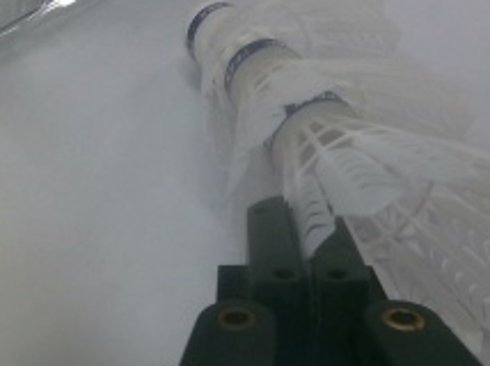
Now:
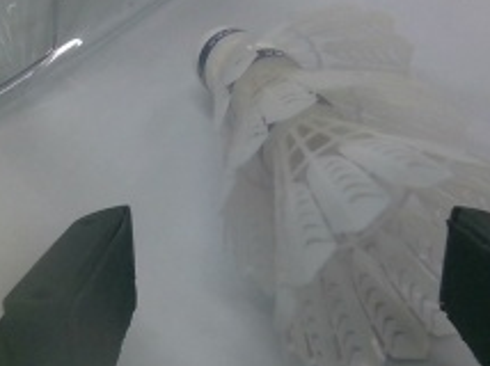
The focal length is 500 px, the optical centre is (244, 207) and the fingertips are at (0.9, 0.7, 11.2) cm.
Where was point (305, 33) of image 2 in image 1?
[296, 11]
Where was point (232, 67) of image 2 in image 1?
[223, 41]
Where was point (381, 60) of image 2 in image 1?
[368, 44]
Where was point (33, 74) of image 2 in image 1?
[21, 27]
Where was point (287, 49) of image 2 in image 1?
[278, 27]
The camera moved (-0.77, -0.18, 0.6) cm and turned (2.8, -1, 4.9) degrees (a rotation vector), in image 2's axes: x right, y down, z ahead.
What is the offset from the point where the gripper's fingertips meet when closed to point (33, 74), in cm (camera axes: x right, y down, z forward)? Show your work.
Match in image 1: (21, 27)
Lens distortion: small
Without the rotation = (21, 27) rotated by (-2.8, 1, -4.9) degrees = (22, 74)
Shift in x = 22 − 33 = -11 px
Pixels from centre = 22 − 244 = -222 px
Depth = (focal length × move right − pixels from centre × move ahead) / shift = (500 × (-0.77) − (-222) × 0.6) / (-11) = (-385 − (-133.2)) / (-11) = -251.8 / (-11) = 22.9 cm
Right of the camera = (x − centre x) × depth / focal length = (33 − 244) × 22.9 / 500 = -9.7 cm
Down from the camera = (y − centre y) × depth / focal length = (74 − 207) × 22.9 / 500 = -6.1 cm
From the fingertips = (right, down, depth) − fingertips = (-9.7, -6.1, 22.9) − (0.9, 0.7, 11.2) = (-10.6, -6.8, 11.7) cm
Between the fingers? no
